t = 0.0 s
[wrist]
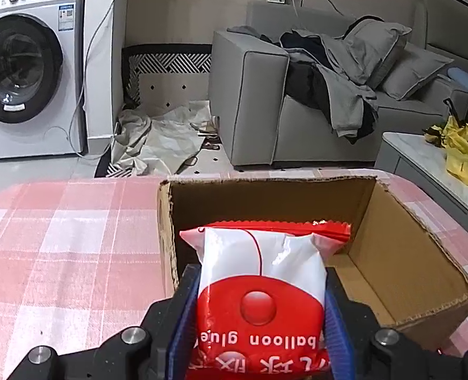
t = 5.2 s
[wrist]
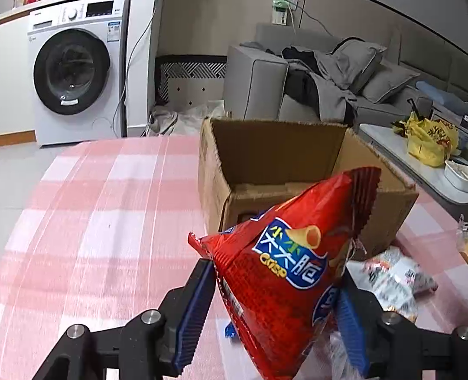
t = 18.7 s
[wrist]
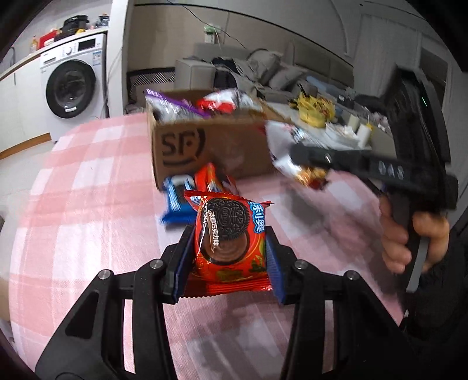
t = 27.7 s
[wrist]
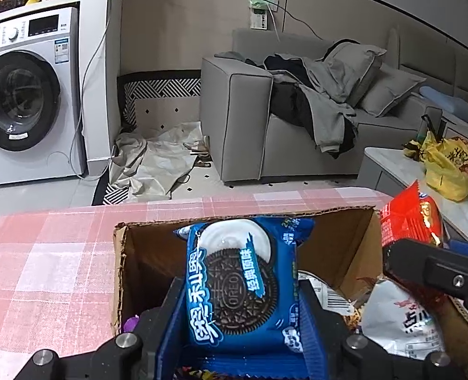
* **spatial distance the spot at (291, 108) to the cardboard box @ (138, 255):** 167 cm
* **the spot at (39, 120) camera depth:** 134 cm
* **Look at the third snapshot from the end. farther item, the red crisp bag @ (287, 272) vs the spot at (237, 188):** the spot at (237, 188)
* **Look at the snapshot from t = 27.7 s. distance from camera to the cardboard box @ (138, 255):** 21 cm
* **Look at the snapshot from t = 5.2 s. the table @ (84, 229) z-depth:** 35 cm
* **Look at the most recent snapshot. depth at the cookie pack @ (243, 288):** 10 cm
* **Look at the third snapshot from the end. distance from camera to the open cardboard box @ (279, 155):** 44 cm
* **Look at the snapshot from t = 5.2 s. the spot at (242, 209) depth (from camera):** 25 cm
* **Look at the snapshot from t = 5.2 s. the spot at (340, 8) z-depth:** 241 cm
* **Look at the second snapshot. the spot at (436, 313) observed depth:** 26 cm
